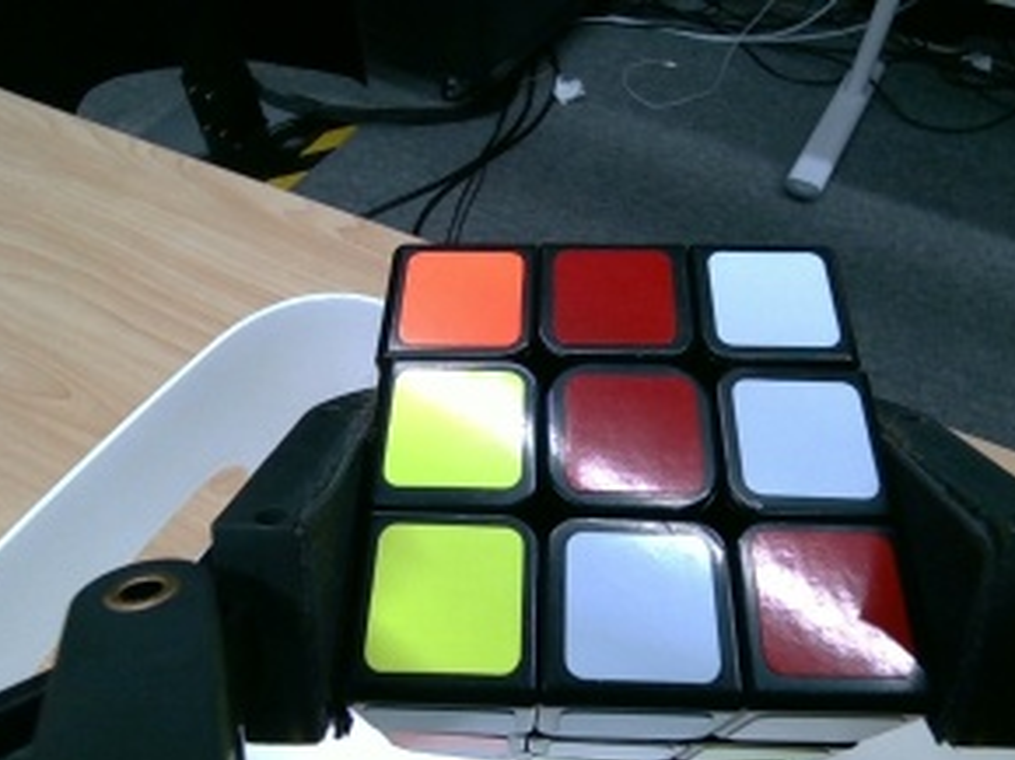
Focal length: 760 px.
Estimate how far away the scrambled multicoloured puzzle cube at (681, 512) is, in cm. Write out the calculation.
Real span ≈ 5.8 cm
Opposite edges: (373, 505), (887, 517)
Apparent span = √((887 - 373)² + (517 - 505)²) = 514 px
Distance = focal length · real span / apparent span = 760 · 5.8 / 514 = 8.6 cm
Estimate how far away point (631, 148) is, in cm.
150.3
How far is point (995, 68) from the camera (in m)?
1.674
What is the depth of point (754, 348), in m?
0.096
